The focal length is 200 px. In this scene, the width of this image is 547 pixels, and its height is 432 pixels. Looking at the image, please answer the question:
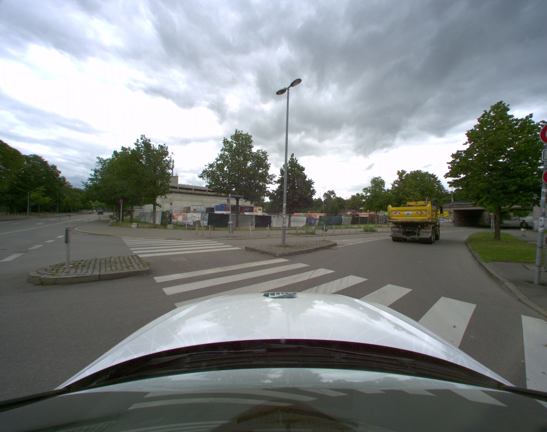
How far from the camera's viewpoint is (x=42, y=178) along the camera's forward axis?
190 ft

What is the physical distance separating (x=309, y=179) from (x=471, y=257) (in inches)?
831

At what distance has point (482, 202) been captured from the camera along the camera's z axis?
15169 millimetres

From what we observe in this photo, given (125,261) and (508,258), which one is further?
(508,258)

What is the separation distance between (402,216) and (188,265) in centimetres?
1381

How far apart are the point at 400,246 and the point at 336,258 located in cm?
664

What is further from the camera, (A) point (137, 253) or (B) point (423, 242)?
(B) point (423, 242)

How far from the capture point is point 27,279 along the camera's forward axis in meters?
4.89

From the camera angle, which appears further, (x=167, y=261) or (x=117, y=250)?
(x=117, y=250)

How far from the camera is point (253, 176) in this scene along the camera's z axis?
878 inches

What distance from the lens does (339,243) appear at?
43.0 ft

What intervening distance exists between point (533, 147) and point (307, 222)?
26.4 metres

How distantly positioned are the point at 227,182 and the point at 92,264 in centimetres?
1964

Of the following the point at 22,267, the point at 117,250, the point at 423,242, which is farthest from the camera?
the point at 423,242

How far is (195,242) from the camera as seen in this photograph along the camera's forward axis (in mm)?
12417

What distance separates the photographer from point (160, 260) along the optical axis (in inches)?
289

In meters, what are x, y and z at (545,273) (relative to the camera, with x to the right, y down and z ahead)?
(7.25, 1.57, 5.53)

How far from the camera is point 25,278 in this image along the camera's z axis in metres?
4.94

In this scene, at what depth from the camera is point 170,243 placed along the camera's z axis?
11712 millimetres

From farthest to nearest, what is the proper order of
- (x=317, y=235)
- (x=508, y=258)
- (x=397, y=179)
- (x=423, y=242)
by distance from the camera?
(x=397, y=179) > (x=317, y=235) > (x=423, y=242) > (x=508, y=258)

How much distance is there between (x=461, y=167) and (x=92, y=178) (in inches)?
1907

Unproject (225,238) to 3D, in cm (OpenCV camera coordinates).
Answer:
(-367, 166, 1442)

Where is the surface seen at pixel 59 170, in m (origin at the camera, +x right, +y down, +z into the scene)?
(-66.73, -13.25, 62.64)
